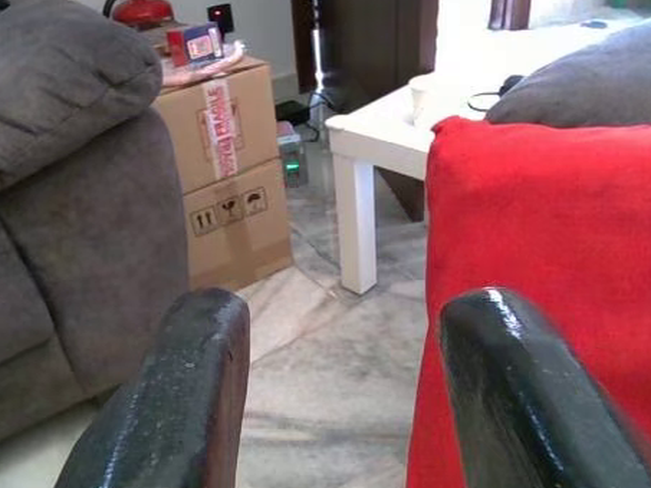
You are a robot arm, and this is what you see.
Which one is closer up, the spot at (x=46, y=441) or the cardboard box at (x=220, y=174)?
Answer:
spot at (x=46, y=441)
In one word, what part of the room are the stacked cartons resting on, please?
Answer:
Floor
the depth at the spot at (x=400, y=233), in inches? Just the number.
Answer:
46.5
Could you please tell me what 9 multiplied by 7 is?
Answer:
It is 63.
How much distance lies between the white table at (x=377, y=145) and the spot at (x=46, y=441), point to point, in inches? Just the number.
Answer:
25.2
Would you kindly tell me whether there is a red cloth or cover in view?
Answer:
Yes, there is.
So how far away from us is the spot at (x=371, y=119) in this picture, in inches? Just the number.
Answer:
35.4
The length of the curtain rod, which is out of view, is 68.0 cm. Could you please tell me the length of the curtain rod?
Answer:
The curtain rod is 68.0 cm long.
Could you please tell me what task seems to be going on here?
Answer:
The gripper seems to be moving through a room with its jaws open and empty.
